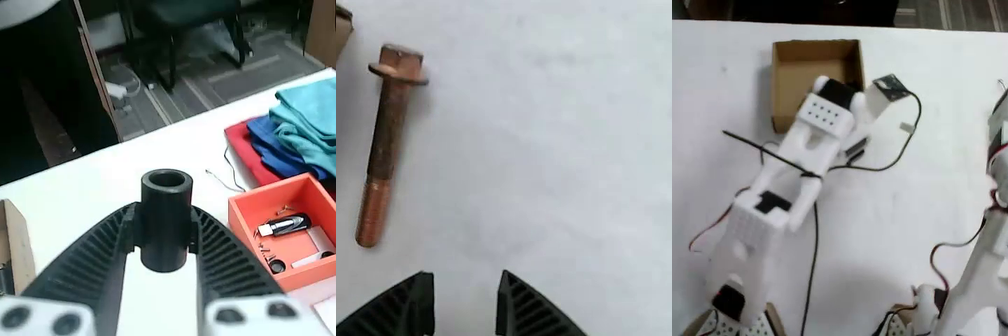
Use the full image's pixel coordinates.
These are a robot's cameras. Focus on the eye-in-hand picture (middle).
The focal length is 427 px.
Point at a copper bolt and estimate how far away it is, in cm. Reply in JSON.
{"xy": [386, 141], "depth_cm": 16.6}
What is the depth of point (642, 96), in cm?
16.6
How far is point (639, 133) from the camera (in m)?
0.170
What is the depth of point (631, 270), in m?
0.185
